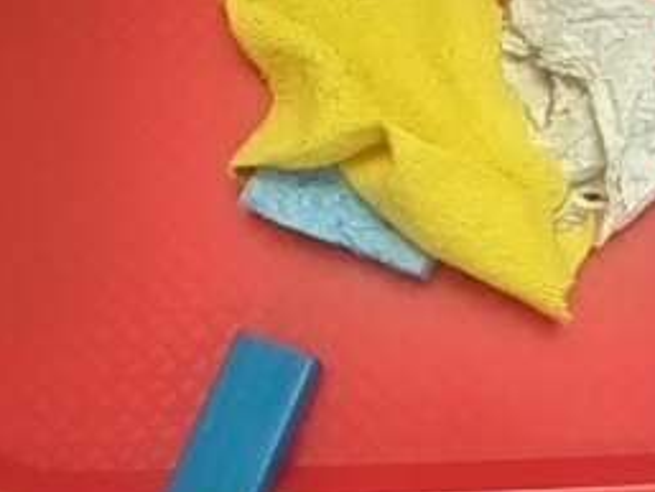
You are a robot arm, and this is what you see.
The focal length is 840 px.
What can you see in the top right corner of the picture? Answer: Something white and crumpled
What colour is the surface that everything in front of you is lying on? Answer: Red
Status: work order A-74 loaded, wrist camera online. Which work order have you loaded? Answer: A-74
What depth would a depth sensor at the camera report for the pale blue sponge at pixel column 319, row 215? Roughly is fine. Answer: 300 millimeters.
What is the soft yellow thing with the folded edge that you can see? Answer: It is a yellow cloth.
